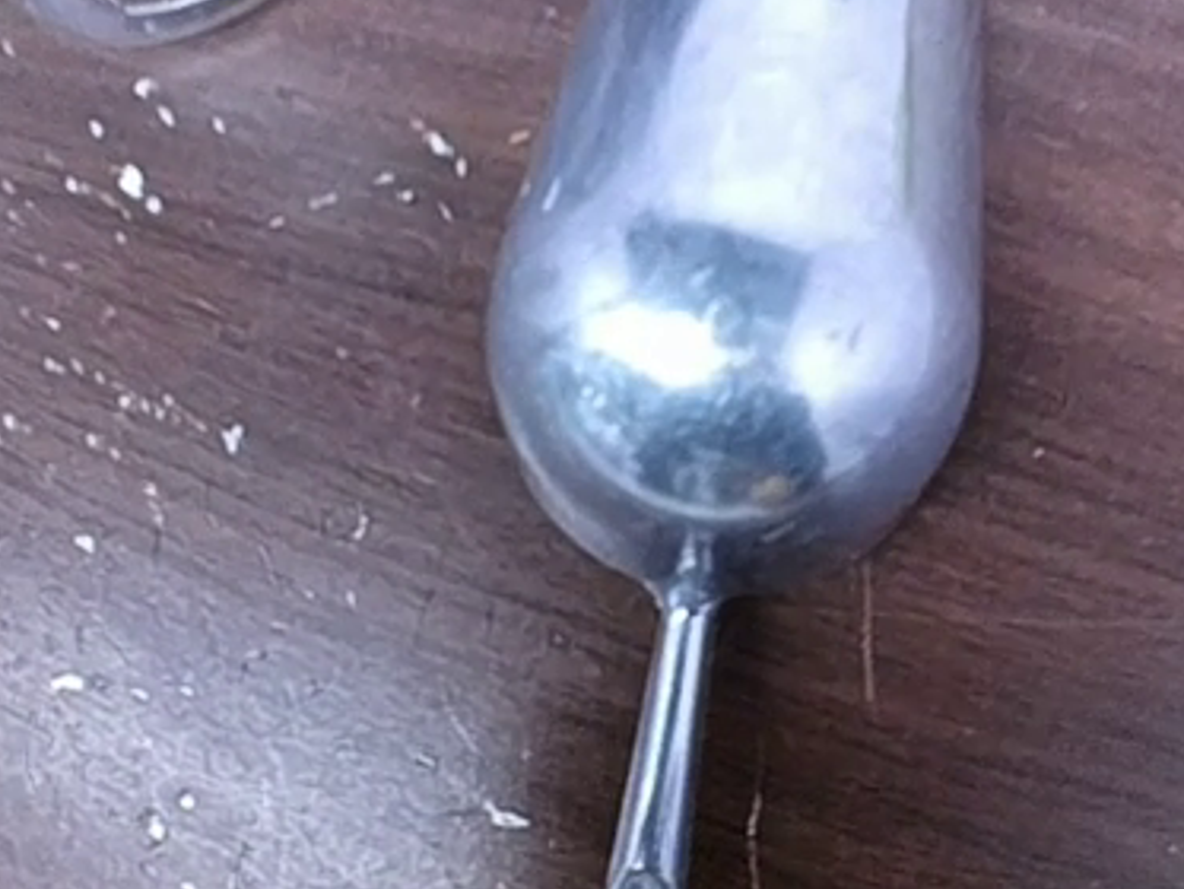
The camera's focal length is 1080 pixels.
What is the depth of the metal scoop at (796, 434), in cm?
11.7
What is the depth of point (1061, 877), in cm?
13.0
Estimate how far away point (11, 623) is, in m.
0.137
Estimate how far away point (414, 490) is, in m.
0.138
